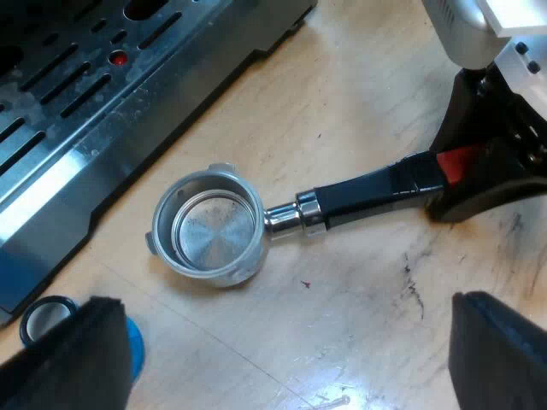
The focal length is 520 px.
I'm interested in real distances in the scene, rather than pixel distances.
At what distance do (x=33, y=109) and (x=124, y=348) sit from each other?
0.683 ft

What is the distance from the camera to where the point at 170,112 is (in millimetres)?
303

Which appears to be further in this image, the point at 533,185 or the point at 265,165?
the point at 265,165

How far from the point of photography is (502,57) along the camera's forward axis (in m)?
0.215

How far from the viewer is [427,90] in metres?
0.363

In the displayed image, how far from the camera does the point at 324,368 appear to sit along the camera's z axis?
275 millimetres

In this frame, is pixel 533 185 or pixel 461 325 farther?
pixel 533 185

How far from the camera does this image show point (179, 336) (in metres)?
0.281

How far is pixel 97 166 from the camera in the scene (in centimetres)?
27.4

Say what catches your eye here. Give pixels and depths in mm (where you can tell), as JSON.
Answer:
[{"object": "counter", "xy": [342, 85], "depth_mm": 364}, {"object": "espresso machine", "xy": [171, 34], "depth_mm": 305}, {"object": "metal holder", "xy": [209, 226], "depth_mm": 288}, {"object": "slotted drip tray", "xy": [77, 110], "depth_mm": 278}, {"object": "blue tamper", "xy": [51, 320]}]

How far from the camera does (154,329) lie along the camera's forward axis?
0.283 m

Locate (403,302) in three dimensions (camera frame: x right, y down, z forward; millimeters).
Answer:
(70, 48, 293)

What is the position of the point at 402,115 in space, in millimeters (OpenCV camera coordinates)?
(83, -70, 353)

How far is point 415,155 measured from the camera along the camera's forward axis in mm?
295

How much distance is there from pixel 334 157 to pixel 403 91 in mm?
75

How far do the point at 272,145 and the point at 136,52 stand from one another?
99mm

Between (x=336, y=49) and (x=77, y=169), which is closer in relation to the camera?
(x=77, y=169)

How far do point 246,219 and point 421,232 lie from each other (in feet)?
0.355
